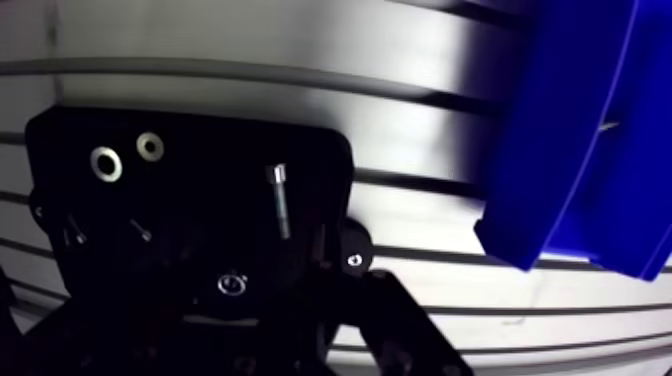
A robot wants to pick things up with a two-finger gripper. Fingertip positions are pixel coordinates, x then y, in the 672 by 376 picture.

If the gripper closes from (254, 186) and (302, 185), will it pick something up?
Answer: Yes

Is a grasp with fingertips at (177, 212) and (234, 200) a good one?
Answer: No

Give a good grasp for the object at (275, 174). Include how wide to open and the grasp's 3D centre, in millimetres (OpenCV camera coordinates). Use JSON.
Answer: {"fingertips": [[249, 186], [308, 190]], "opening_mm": 32, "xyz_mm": [-28, -6, 205]}

